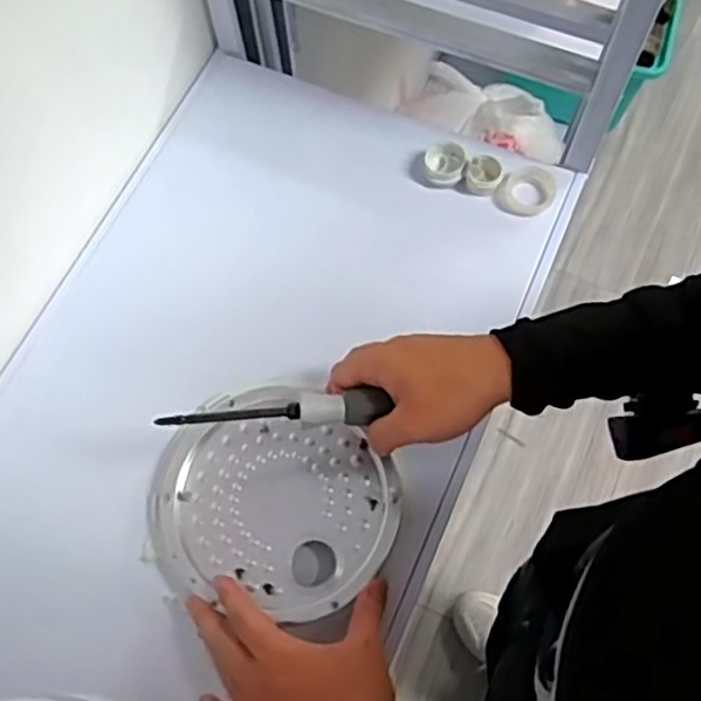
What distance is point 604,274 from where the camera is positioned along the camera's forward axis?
5.949 ft

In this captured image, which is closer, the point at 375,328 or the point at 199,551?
the point at 199,551

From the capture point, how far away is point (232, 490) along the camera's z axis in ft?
1.916

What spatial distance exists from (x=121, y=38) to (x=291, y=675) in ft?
1.864

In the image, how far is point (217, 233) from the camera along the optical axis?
2.383ft

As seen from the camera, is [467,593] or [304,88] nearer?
[304,88]

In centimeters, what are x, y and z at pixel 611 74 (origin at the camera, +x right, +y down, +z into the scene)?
(21.9, -23.2, 61.7)

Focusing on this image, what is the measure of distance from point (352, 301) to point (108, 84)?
1.032 feet

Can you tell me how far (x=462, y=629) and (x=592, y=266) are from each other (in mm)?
933

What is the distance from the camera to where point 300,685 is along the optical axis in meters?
0.462

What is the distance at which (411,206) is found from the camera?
0.715 m

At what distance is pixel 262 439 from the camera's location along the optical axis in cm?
60.0

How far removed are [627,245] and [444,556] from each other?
3.018 ft

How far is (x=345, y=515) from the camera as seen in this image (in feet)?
1.873

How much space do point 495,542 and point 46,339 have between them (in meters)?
1.083

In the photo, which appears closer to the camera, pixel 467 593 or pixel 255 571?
pixel 255 571

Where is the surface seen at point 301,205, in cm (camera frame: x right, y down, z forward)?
(-4.9, -14.4, 73.0)

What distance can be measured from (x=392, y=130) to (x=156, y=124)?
0.783ft

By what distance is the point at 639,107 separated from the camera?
6.242 feet

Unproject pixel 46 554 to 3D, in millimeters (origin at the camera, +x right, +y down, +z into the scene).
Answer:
(-231, 155, 558)

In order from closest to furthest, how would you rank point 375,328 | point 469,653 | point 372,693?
1. point 372,693
2. point 375,328
3. point 469,653

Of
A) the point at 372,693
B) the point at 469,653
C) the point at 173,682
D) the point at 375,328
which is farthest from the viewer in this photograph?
the point at 469,653

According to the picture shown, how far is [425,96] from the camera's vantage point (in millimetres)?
1513
